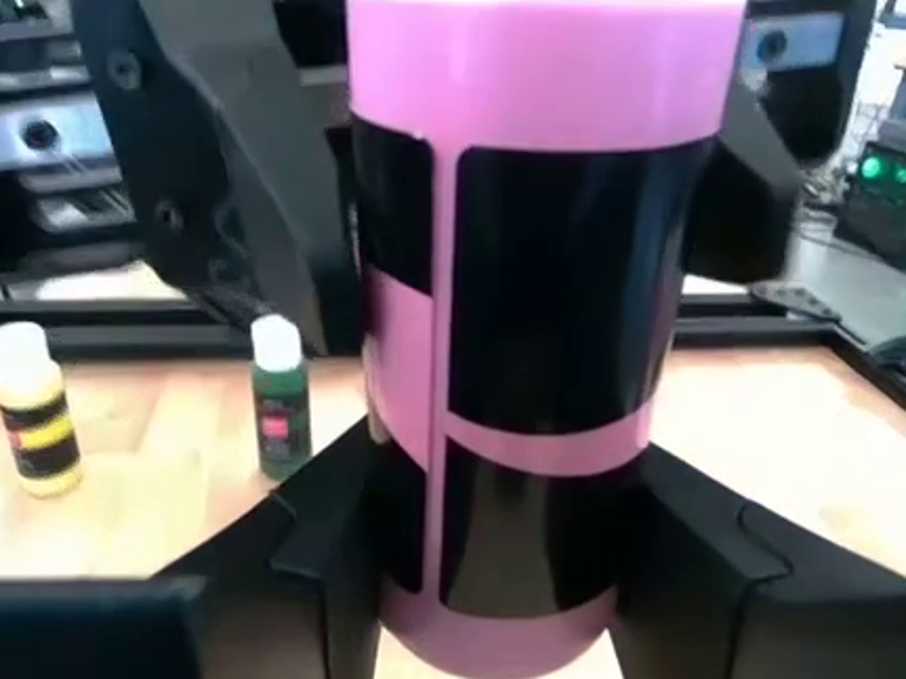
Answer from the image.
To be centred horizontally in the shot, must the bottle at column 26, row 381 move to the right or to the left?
right

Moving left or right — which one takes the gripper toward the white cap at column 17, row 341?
left

